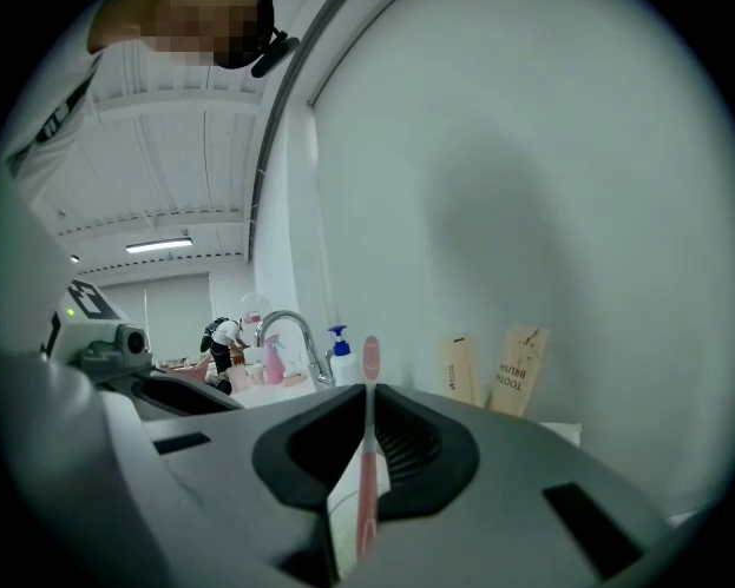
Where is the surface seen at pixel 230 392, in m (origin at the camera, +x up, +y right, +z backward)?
(-0.393, -0.548, -0.554)

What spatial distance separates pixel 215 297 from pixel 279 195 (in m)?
4.099

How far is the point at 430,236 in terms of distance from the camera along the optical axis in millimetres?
376

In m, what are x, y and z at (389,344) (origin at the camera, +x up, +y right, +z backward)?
(-0.149, 0.066, -0.507)

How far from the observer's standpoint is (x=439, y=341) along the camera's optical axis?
37.5cm

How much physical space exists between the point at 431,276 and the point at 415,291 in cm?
5.6

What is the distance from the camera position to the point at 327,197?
77.1cm

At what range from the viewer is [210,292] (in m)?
3.511

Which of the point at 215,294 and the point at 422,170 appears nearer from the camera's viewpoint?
the point at 422,170

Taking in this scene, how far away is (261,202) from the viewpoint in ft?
6.138

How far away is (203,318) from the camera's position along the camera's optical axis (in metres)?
3.346

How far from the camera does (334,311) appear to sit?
30.82 inches

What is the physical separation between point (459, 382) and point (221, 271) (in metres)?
5.147

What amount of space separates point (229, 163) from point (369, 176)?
2.247 m

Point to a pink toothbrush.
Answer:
(367,474)

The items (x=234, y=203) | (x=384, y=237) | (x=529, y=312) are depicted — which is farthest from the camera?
(x=234, y=203)

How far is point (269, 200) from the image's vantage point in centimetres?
127.0

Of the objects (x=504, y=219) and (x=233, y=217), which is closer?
(x=504, y=219)
